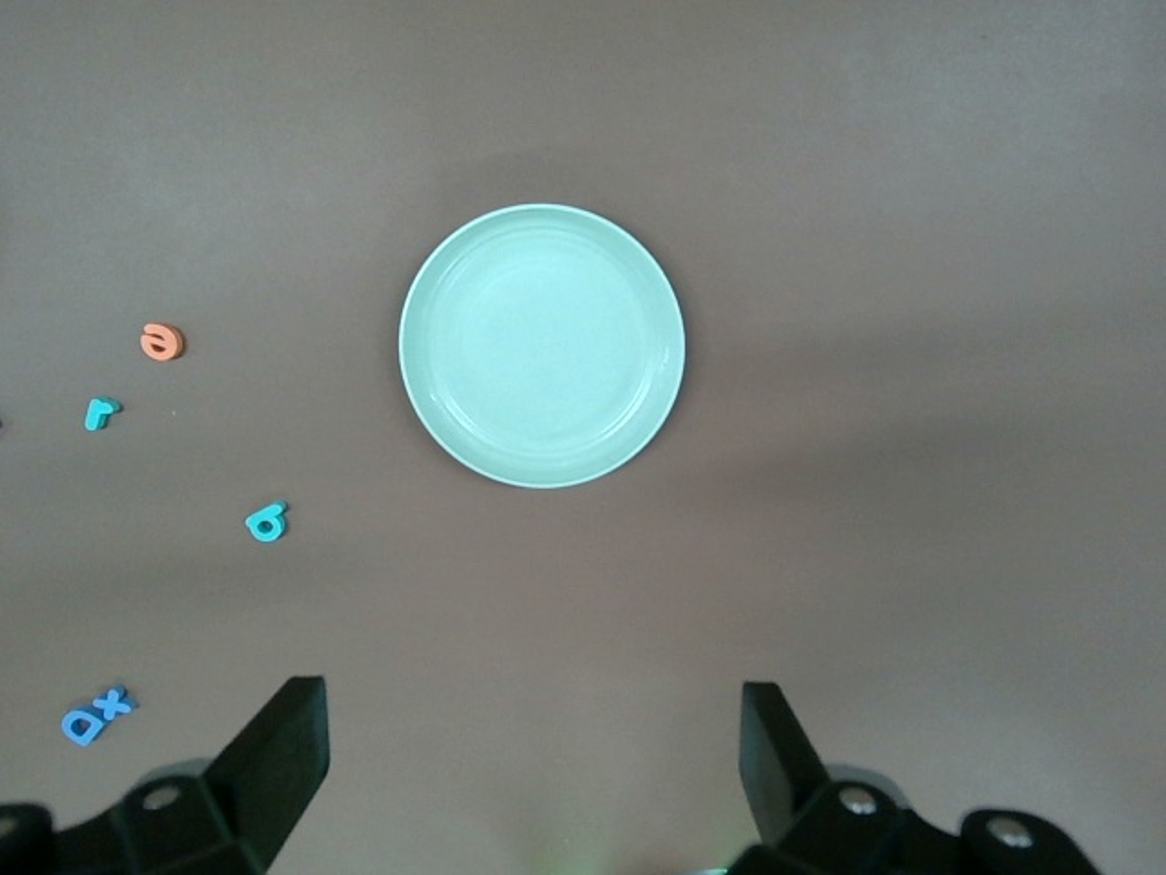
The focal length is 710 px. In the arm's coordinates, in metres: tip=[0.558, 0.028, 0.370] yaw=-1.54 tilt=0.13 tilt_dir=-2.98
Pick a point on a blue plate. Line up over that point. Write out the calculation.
Blue plate: at (543, 329)
Going straight down, the gripper lands at: (558, 398)
Offset right in the image ≈ -0.009 m
Offset up in the image ≈ 0.051 m
Image right, in the arm's axes = (cos(yaw), sin(yaw)) = (cos(-1.54), sin(-1.54)) = (0.031, -1.000)
Image up, in the arm's axes = (-sin(yaw), cos(yaw)) = (1.000, 0.031)
Move = offset right · image right + offset up · image up = -0.009 · (0.031, -1.000) + 0.051 · (1.000, 0.031) = (0.051, 0.011) m
Target = tip + move = (0.558, 0.028) + (0.051, 0.011) = (0.609, 0.039) m
Distance to move = √(0.051² + 0.011²) = 0.052 m
Lined up before the move (within 0.02 m)? 0.052 ≥ 0.02, so no
